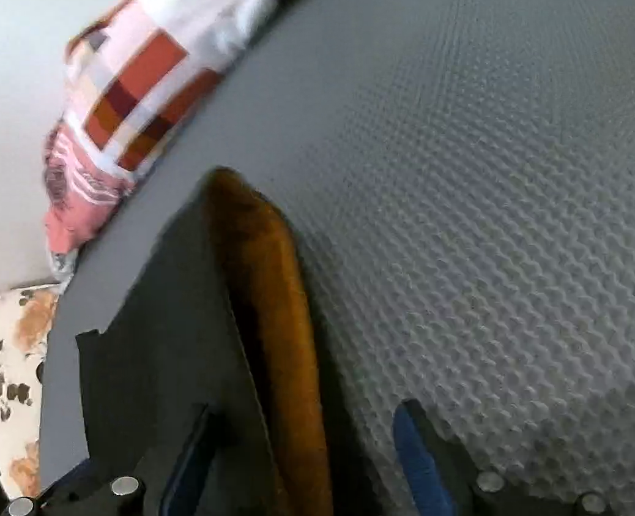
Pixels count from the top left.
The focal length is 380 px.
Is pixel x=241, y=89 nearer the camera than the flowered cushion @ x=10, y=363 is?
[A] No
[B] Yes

[B] Yes

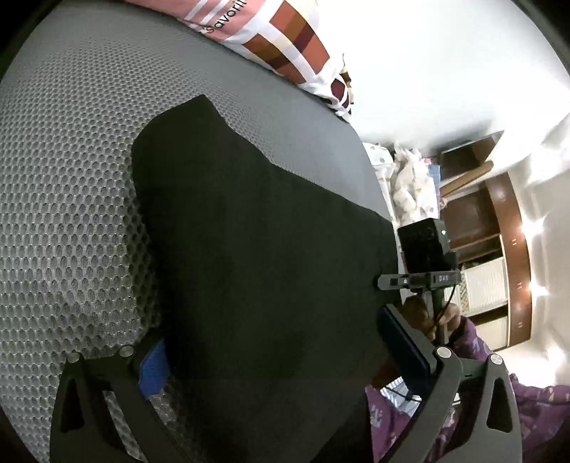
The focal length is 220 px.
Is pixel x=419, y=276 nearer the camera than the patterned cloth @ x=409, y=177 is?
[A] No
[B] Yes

[B] Yes

